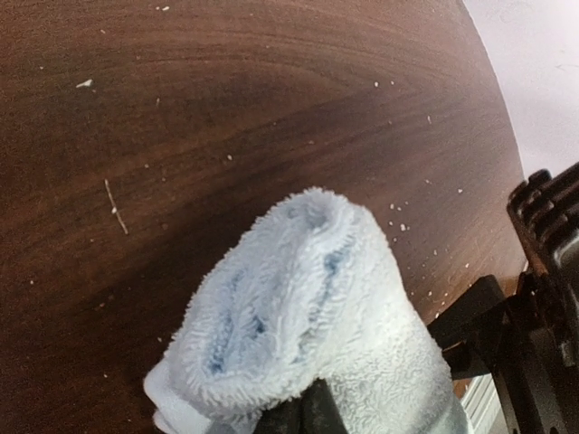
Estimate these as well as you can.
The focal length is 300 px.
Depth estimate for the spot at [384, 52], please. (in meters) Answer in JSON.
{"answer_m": 0.185}
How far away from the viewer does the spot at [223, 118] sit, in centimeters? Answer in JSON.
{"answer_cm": 10.9}
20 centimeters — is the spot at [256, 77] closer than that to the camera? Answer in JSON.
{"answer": true}
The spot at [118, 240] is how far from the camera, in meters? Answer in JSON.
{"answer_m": 0.084}
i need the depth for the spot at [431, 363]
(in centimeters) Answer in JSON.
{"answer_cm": 10.1}
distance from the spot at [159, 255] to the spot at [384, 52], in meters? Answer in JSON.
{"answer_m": 0.193}
